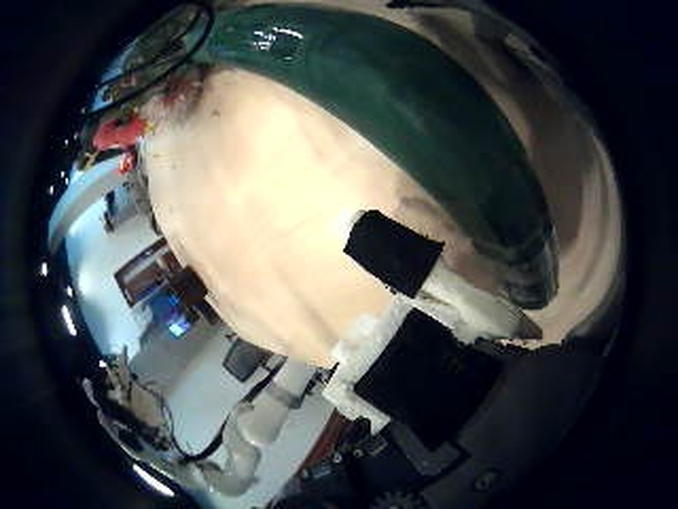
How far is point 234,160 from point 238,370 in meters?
2.470

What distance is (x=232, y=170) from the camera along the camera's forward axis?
0.361 ft

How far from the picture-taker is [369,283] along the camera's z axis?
0.353ft

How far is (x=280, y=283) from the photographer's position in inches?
6.35

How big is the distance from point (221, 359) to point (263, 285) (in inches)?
105.40

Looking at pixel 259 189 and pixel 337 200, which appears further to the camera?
pixel 259 189

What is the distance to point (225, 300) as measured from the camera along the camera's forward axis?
0.344 metres

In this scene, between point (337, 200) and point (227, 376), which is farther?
point (227, 376)

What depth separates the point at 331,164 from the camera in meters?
0.077

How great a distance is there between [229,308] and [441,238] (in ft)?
1.589

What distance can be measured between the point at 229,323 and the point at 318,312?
0.609 metres

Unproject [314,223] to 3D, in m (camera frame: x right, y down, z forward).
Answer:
(-0.012, -0.017, 0.102)

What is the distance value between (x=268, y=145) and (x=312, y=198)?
0.152ft

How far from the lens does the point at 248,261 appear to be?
17.1cm

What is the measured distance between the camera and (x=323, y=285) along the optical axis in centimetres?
13.1

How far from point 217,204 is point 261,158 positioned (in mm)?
95

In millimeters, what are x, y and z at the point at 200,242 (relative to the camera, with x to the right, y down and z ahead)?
(-239, -14, 233)

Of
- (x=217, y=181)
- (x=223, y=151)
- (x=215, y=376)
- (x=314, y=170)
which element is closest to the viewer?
(x=314, y=170)

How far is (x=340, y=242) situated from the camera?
10.1 cm

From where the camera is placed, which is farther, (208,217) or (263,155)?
(208,217)

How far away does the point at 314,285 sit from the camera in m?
0.136

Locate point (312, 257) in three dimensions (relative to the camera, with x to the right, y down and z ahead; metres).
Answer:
(-0.016, 0.005, 0.120)

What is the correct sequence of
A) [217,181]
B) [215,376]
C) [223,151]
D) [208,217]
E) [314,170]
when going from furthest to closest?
[215,376]
[208,217]
[217,181]
[223,151]
[314,170]
